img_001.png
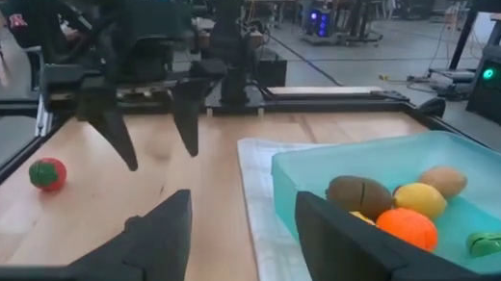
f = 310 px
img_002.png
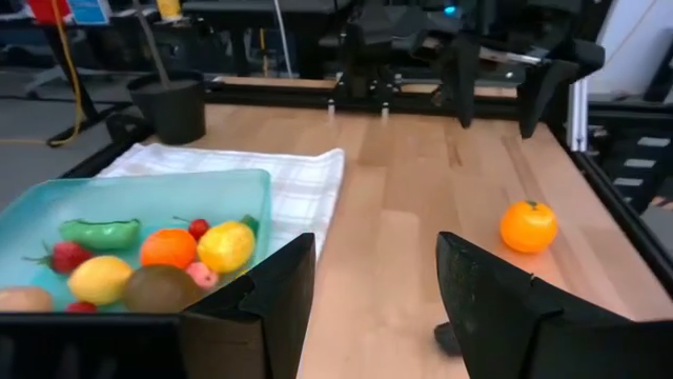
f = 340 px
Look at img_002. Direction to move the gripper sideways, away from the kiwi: right.
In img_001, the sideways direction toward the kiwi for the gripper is right.
